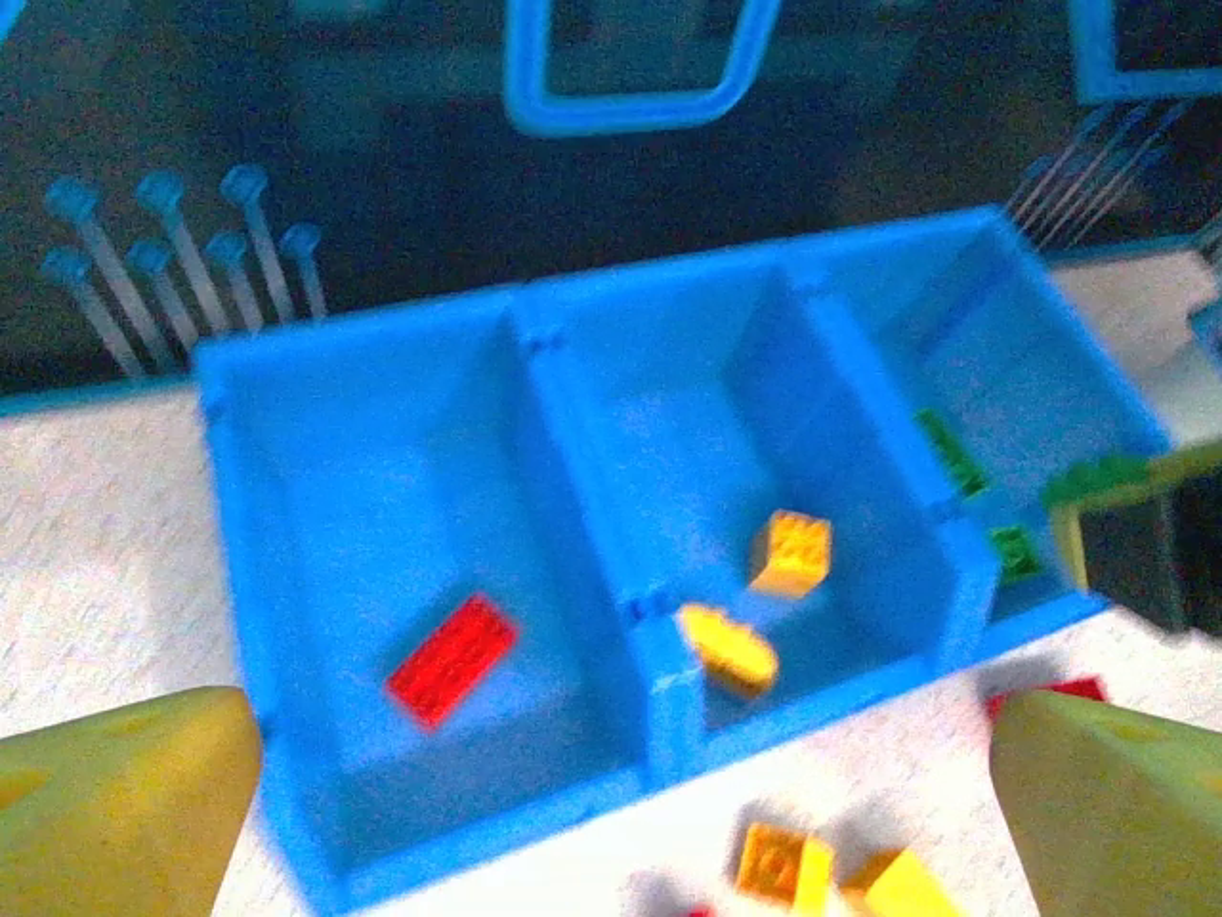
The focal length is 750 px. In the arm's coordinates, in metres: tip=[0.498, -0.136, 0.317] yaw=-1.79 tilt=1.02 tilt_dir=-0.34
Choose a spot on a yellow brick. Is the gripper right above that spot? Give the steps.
Yellow brick: at (791, 553)
Going straight down, the gripper lands at: (511, 843)
Gap right in the picture: about 0.139 m
Gap up in the picture: about 0.142 m
Picture right, in the arm's axes = (cos(yaw), sin(yaw)) = (cos(-1.79), sin(-1.79)) = (-0.217, -0.976)
Picture up, in the arm's axes = (-sin(yaw), cos(yaw)) = (0.976, -0.217)
Move = gap right * picture right + gap up * picture up = 0.139 * (-0.217, -0.976) + 0.142 * (0.976, -0.217) = (0.108, -0.166) m
New position = tip + move = (0.498, -0.136) + (0.108, -0.166) = (0.606, -0.302) m
Distance to move = sqrt(0.108^2 + (-0.166)^2) = 0.198 m
Lined up (within 0.02 m)? 0.198 >= 0.02, so no
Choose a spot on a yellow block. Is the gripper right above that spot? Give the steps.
Yellow block: at (787, 864)
Going straight down, the gripper lands at: (511, 843)
Gap right in the picture: about 0.130 m
Gap up in the picture: about -0.005 m
Picture right, in the arm's axes = (cos(yaw), sin(yaw)) = (cos(-1.79), sin(-1.79)) = (-0.217, -0.976)
Picture up, in the arm's axes = (-sin(yaw), cos(yaw)) = (0.976, -0.217)
Move = gap right * picture right + gap up * picture up = 0.130 * (-0.217, -0.976) + (-0.005) * (0.976, -0.217) = (-0.033, -0.126) m
New position = tip + move = (0.498, -0.136) + (-0.033, -0.126) = (0.465, -0.262) m
Distance to move = sqrt((-0.033)^2 + (-0.126)^2) = 0.130 m
Lined up (within 0.02 m)? 0.130 >= 0.02, so no
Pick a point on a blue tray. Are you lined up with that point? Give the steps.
Blue tray: at (569, 447)
Going straight down, the gripper lands at: (511, 843)
Gap right in the picture: about 0.011 m
Gap up in the picture: about 0.154 m
Picture right, in the arm's axes = (cos(yaw), sin(yaw)) = (cos(-1.79), sin(-1.79)) = (-0.217, -0.976)
Picture up, in the arm's axes = (-sin(yaw), cos(yaw)) = (0.976, -0.217)
Move = gap right * picture right + gap up * picture up = 0.011 * (-0.217, -0.976) + 0.154 * (0.976, -0.217) = (0.148, -0.044) m
New position = tip + move = (0.498, -0.136) + (0.148, -0.044) = (0.646, -0.180) m
Distance to move = sqrt(0.148^2 + (-0.044)^2) = 0.154 m
Lined up (within 0.02 m)? 0.154 >= 0.02, so no
